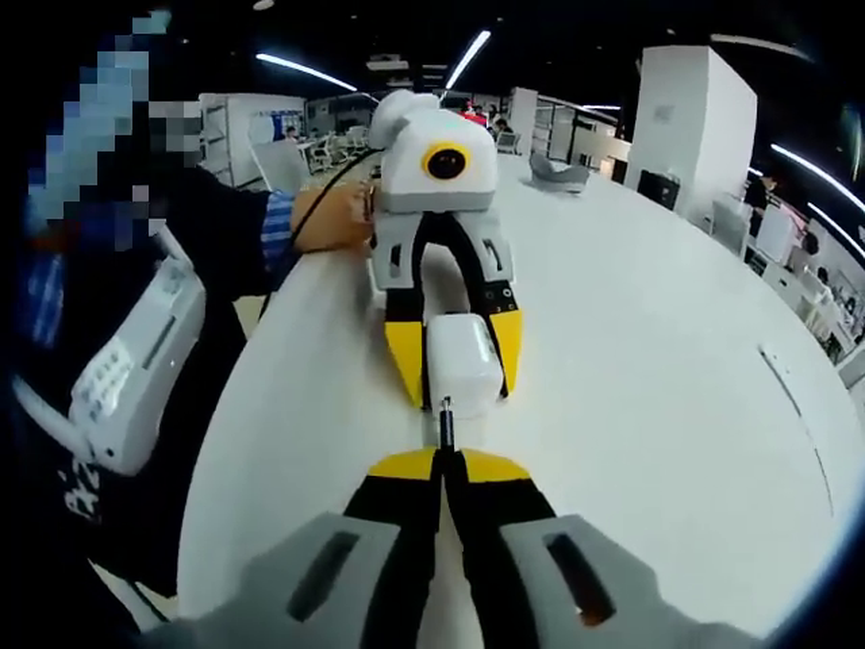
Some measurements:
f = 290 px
the charger adapter at (458, 360) measured length - 5.8cm
range the charger adapter at (458, 360) to the Type-C plug at (446, 419) - 3.0cm
width of the charger adapter at (458, 360) - 3.5cm
